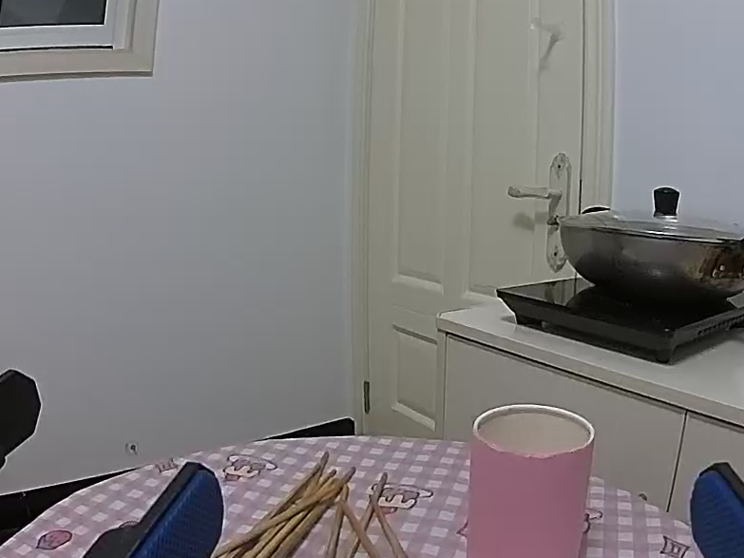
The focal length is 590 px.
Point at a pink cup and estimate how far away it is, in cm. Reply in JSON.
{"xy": [523, 500], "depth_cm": 34.7}
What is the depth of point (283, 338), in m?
1.84
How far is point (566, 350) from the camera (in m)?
0.70
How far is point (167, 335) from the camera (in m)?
1.59
